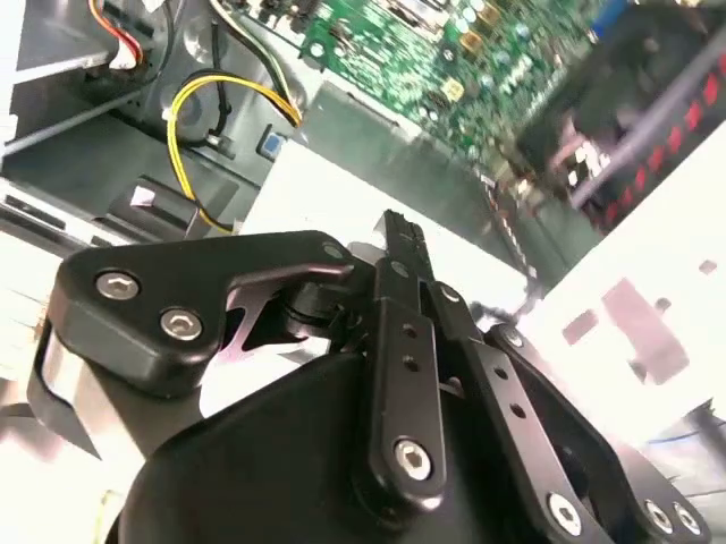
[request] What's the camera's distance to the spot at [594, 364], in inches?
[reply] The picture puts the spot at [594, 364] at a depth of 17.8 inches.
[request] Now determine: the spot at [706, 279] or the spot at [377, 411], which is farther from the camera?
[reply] Between the spot at [706, 279] and the spot at [377, 411], the more distant from the lens is the spot at [706, 279].
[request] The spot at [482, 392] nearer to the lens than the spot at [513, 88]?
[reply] yes
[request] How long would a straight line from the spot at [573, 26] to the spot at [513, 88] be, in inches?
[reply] distance from the spot at [573, 26] to the spot at [513, 88] is roughly 2.0 inches
